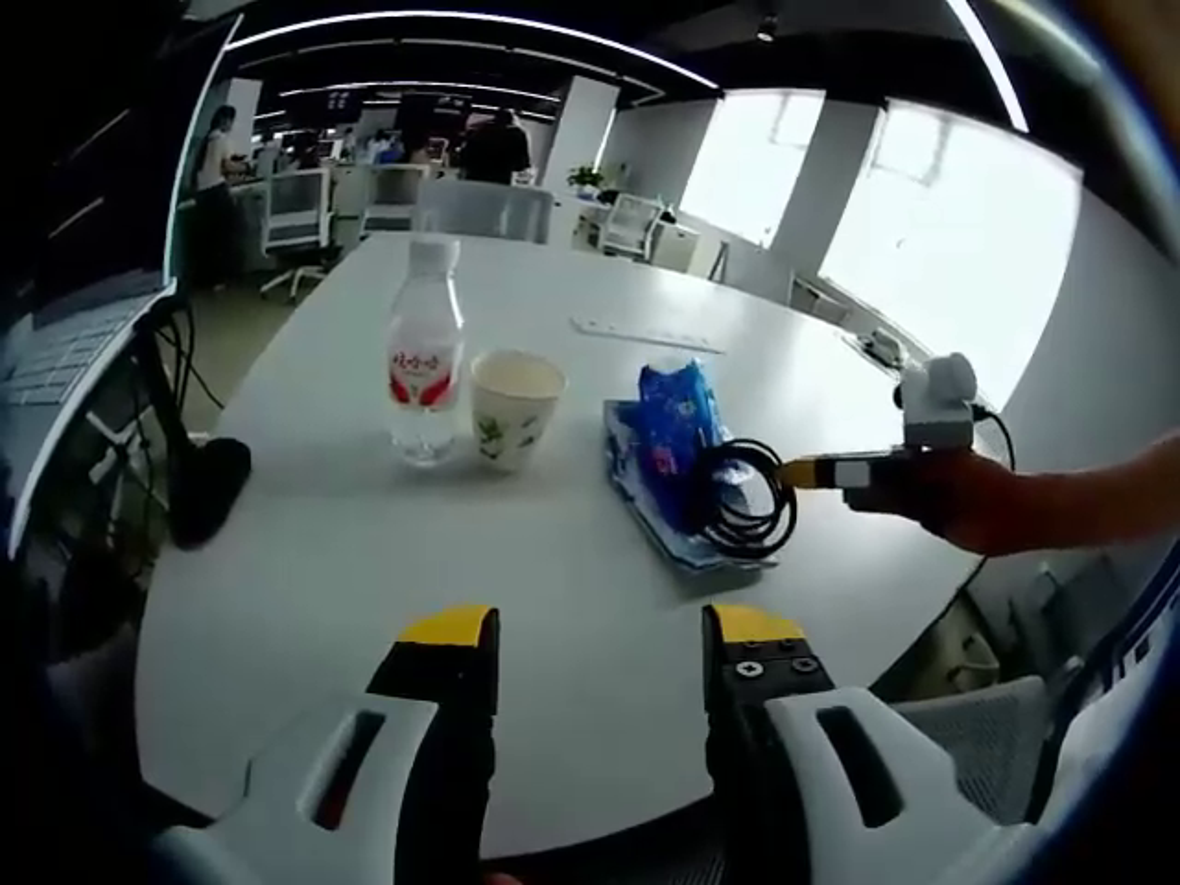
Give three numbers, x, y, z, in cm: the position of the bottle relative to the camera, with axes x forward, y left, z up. (22.2, 11.1, 6.2)
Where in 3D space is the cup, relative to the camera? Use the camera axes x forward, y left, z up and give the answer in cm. (27.6, 5.9, 1.2)
